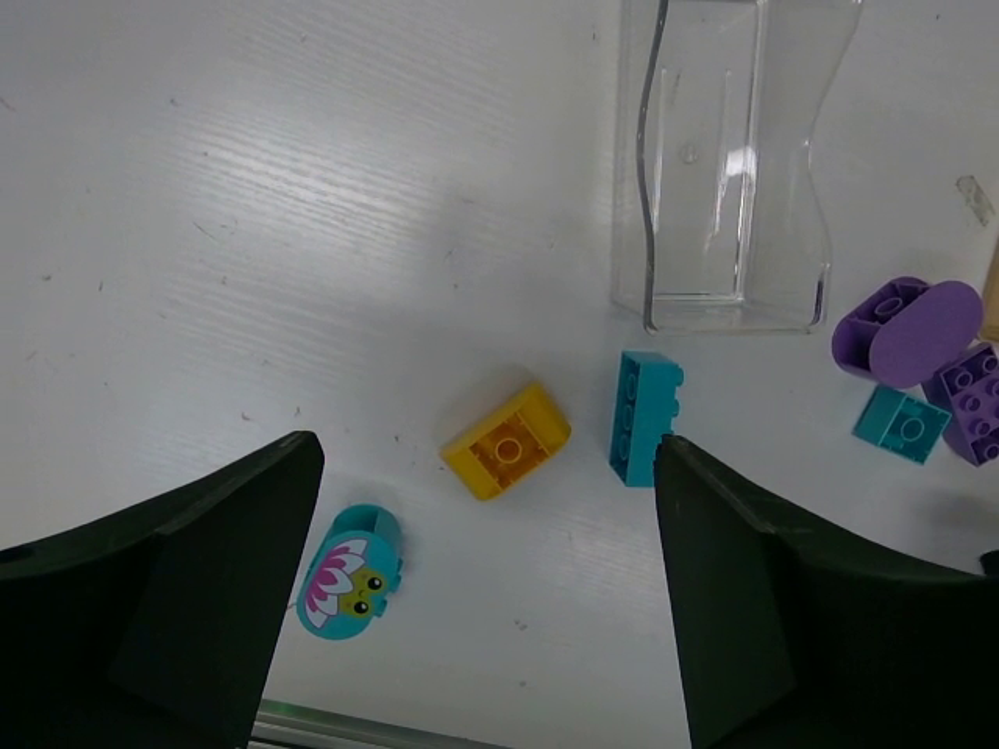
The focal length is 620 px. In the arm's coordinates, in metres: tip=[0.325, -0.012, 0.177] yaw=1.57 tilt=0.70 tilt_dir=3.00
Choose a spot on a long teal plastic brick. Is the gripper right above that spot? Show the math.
Long teal plastic brick: at (650, 378)
Where the gripper would land: (450, 352)
Gap right in the picture ≈ 0.093 m
Gap up in the picture ≈ -0.010 m
Picture right, in the arm's axes = (cos(yaw), sin(yaw)) = (cos(1.57), sin(1.57)) = (0.001, 1.000)
Picture up, in the arm's axes = (-sin(yaw), cos(yaw)) = (-1.000, 0.001)
Move = gap right · picture right + gap up · picture up = 0.093 · (0.001, 1.000) + (-0.010) · (-1.000, 0.001) = (0.010, 0.093) m
Target = tip + move = (0.325, -0.012) + (0.010, 0.093) = (0.335, 0.081) m
Length of the move = √(0.010² + 0.093²) = 0.094 m
Lined up (within 0.02 m)? 0.094 ≥ 0.02, so no
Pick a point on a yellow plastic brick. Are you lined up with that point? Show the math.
Yellow plastic brick: at (525, 429)
Where the gripper would land: (450, 352)
Gap right in the picture ≈ 0.035 m
Gap up in the picture ≈ -0.037 m
Picture right, in the arm's axes = (cos(yaw), sin(yaw)) = (cos(1.57), sin(1.57)) = (0.001, 1.000)
Picture up, in the arm's axes = (-sin(yaw), cos(yaw)) = (-1.000, 0.001)
Move = gap right · picture right + gap up · picture up = 0.035 · (0.001, 1.000) + (-0.037) · (-1.000, 0.001) = (0.037, 0.035) m
Target = tip + move = (0.325, -0.012) + (0.037, 0.035) = (0.362, 0.023) m
Length of the move = √(0.037² + 0.035²) = 0.051 m
Lined up (within 0.02 m)? 0.051 ≥ 0.02, so no
